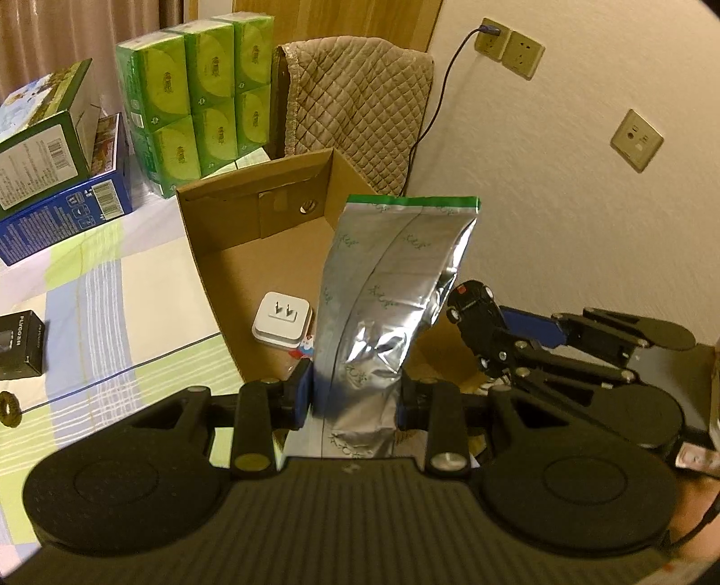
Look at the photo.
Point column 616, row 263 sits 527 mm from the camera.
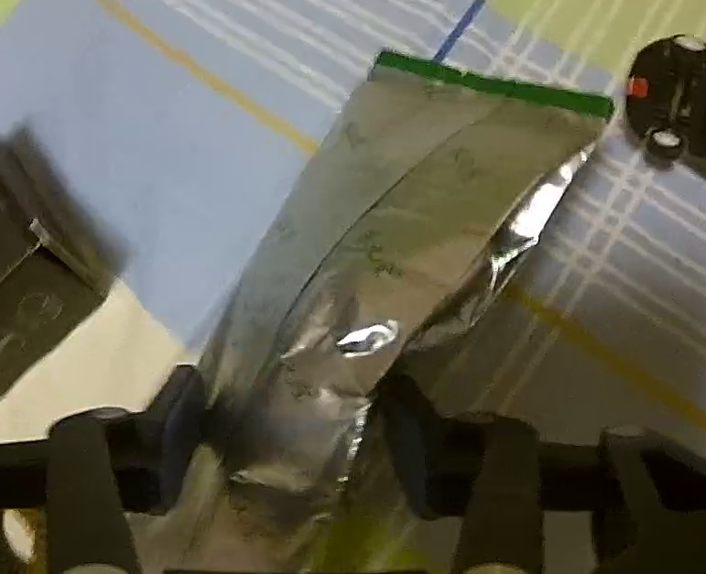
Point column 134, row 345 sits 201 mm from the camera.
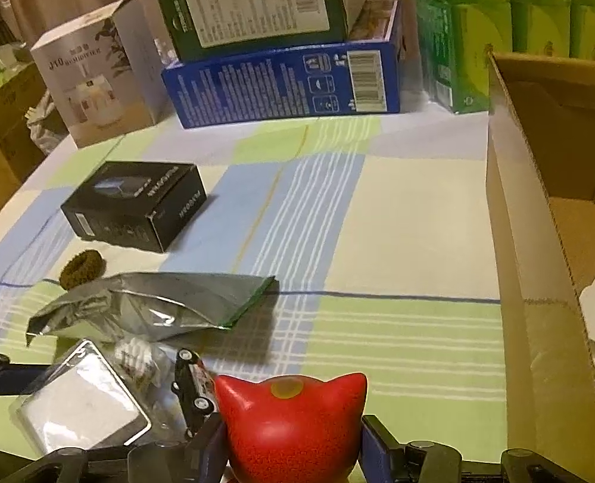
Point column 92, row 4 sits 1417 mm from the camera.
